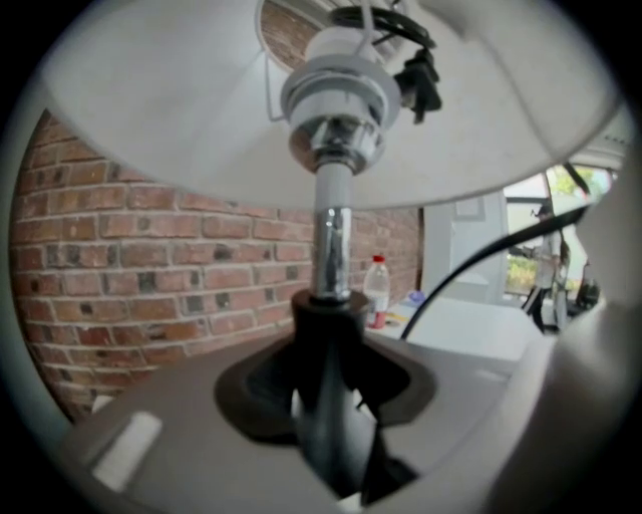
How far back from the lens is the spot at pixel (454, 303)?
57.1 centimeters
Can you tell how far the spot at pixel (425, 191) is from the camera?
10.8 centimeters
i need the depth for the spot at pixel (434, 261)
118.0 centimeters
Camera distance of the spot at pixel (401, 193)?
11.4 centimeters
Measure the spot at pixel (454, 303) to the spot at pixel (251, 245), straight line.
87.6 centimeters
